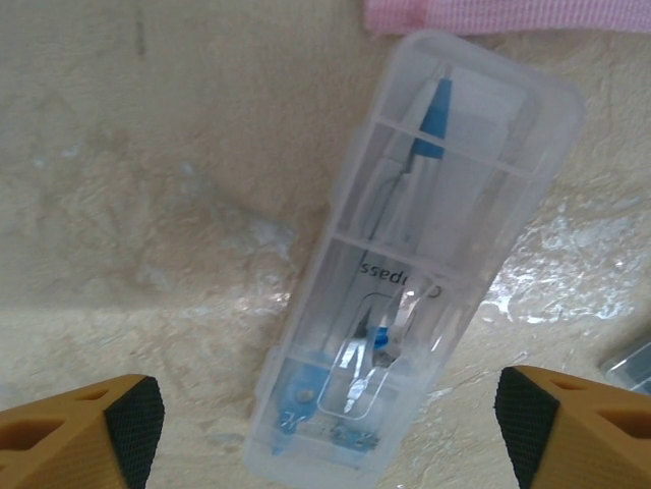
The case near [418, 265] has a depth from the camera of 10.9 cm.
Point [227, 103] lies at roughly 9.6 cm from the camera.
The 3D distance between point [330, 213] and the case near [418, 265] comes to 2.9 cm.
Point [411, 445] appears at a camera distance of 13.3 cm.
From where the picture was taken, point [67, 165] is about 10.2 cm away.
